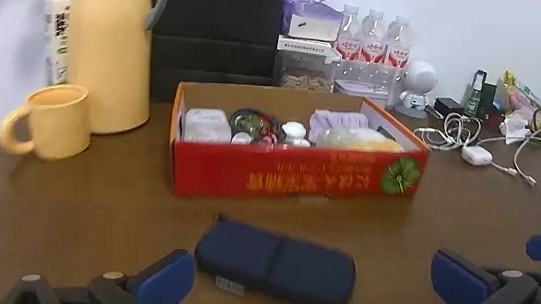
(1) If the photo were rotated 180 degrees, which side of the dark blue pouch would the yellow mug be on, left or right?
Solution: right
(2) Suppose someone at the camera is told the dark blue pouch is rightward of the yellow mug. Were they told the truth?
Solution: yes
(3) If you crop this photo from the bottom edge upward, is the dark blue pouch the last of the two to be cut away, compared with the yellow mug?
Solution: no
(4) A horizontal line sweeps up the photo from the bottom edge. Which of the dark blue pouch or the yellow mug does it touch first?
Solution: the dark blue pouch
